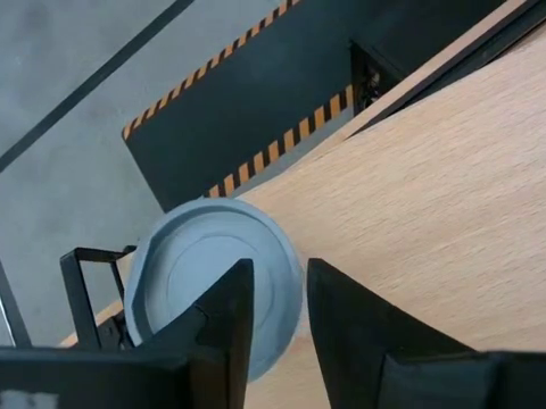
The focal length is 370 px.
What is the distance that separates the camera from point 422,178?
17.1 centimetres

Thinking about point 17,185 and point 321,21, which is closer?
point 321,21

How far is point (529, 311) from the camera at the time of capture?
0.150 meters

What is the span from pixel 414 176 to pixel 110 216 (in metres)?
1.341

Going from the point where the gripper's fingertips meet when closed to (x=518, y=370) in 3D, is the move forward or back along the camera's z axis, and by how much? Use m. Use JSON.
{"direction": "back", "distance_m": 0.073}

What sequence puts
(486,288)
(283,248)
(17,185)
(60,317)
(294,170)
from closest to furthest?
(283,248), (486,288), (294,170), (60,317), (17,185)

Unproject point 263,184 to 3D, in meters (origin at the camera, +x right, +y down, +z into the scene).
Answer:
(-0.006, -0.010, 0.191)

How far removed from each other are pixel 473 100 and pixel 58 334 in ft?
4.852

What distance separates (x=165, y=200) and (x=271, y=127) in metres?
0.450

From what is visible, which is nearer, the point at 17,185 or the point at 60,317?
the point at 60,317

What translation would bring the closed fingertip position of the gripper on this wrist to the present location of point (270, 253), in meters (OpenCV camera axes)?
(-0.003, -0.003, 0.017)

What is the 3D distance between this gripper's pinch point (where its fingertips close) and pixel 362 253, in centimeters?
7.2

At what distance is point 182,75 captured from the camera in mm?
1400

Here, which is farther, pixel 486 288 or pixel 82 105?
pixel 82 105

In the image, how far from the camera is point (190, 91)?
136.6 centimetres

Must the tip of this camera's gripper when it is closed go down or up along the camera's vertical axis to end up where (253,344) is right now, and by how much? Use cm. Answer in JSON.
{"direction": "down", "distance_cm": 2.5}

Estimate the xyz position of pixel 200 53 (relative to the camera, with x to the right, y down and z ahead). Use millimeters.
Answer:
(-282, -582, 1406)

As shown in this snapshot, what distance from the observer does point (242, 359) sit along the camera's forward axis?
0.238 ft

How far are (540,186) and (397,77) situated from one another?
633 millimetres

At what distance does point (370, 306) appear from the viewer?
76mm

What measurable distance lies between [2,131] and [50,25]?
0.548m

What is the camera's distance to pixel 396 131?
7.04 inches

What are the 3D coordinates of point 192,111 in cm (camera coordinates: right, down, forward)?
(-29.9, -34.2, 134.3)

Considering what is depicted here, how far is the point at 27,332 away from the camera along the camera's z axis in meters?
1.294

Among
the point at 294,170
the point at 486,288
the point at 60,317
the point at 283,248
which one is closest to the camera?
the point at 283,248

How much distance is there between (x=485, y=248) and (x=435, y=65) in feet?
0.730

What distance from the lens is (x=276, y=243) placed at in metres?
0.126
